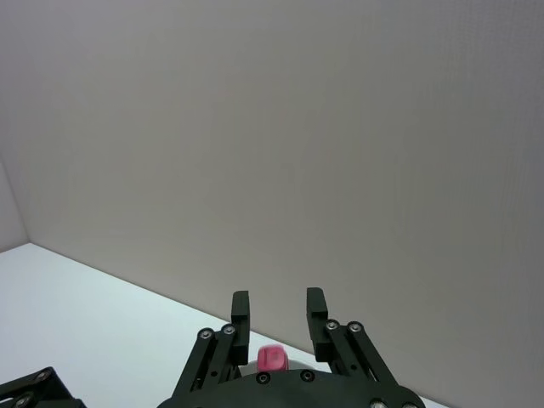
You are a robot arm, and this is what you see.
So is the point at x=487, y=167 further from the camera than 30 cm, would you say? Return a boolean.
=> False
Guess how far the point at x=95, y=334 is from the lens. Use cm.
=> 44.2 cm.
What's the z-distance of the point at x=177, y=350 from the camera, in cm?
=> 40.8 cm.
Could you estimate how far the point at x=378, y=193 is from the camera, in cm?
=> 28.5 cm.
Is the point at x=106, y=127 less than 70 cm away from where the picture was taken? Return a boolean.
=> True
